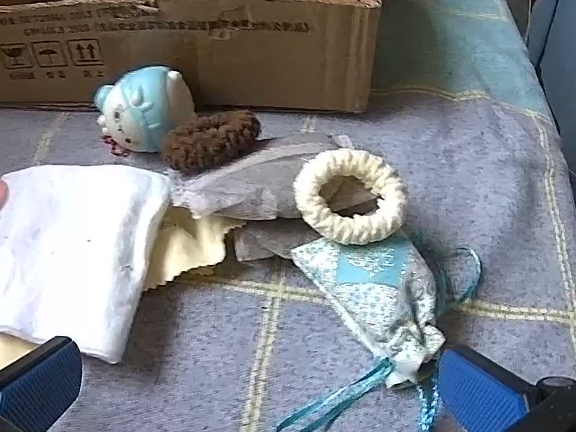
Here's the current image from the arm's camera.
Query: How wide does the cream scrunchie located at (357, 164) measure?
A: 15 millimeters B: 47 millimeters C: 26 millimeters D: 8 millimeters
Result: B
